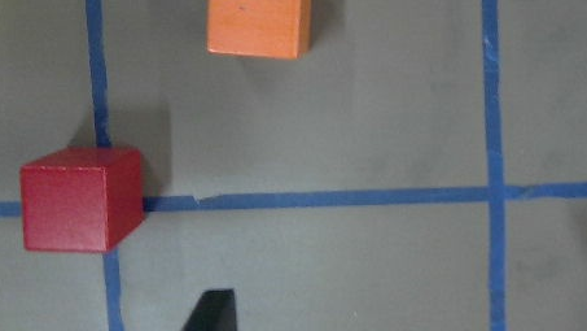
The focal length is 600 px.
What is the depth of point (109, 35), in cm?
37.2
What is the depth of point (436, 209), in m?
0.379
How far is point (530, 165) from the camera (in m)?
0.375
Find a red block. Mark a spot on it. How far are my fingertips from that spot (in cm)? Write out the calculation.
Where the fingertips would meet: pixel (415, 299), depth ≈ 16.0 cm
Red block: pixel (80, 192), depth ≈ 33.1 cm
Forward = object depth − fingertip depth = 33.1 − 16.0 = 17.1 cm
Right of the fingertips ≈ -17.1 cm
Down from the fingertips ≈ 0.3 cm
Distance = √(forward² + right² + down²) = √(17.1² + (-17.1)² + 0.3²) = 24.2 cm
